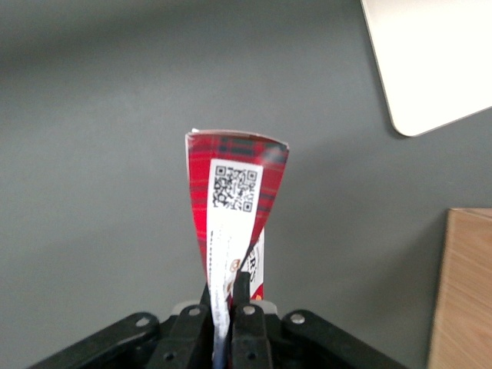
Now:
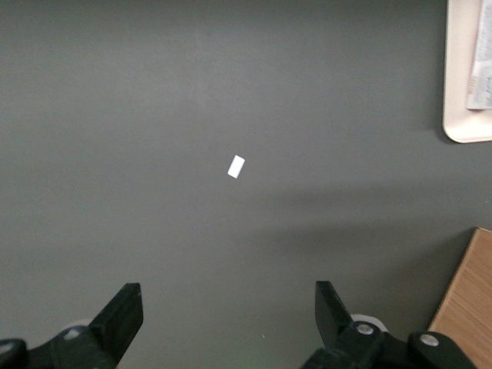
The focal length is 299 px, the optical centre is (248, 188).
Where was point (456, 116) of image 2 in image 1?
[401, 112]
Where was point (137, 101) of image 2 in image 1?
[78, 182]
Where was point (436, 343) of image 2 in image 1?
on the gripper
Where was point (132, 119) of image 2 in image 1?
[77, 202]
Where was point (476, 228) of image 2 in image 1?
[449, 210]
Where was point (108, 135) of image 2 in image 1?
[55, 227]
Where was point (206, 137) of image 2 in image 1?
[164, 199]
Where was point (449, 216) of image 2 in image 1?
[422, 206]
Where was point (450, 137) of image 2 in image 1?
[402, 132]
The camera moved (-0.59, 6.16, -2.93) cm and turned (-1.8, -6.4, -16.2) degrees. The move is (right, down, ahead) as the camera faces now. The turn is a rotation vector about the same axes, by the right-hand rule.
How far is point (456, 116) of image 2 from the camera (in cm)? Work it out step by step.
Match in image 1: (401, 112)
Lens distortion: small
Without the rotation = (401, 112) rotated by (1.8, 6.4, 16.2) degrees = (465, 151)
Shift in y = 151 − 116 = 35 px
Pixels from centre = 151 − 188 = -37 px
Depth = (focal length × move down − pixels from centre × move ahead) ÷ shift = (299 × 6.16 − (-37) × (-2.93)) ÷ 35 = (1841.84 − 108.41) ÷ 35 = 1733.43 ÷ 35 = 49.5 cm
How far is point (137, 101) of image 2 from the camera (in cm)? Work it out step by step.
Match in image 1: (78, 182)
Lens distortion: small
Without the rotation = (78, 182) rotated by (1.8, 6.4, 16.2) degrees = (128, 133)
Shift in y = 133 − 101 = 32 px
Pixels from centre = 133 − 188 = -55 px
Depth = (focal length × move down − pixels from centre × move ahead) ÷ shift = (299 × 6.16 − (-55) × (-2.93)) ÷ 32 = (1841.84 − 161.15) ÷ 32 = 1680.69 ÷ 32 = 52.5 cm
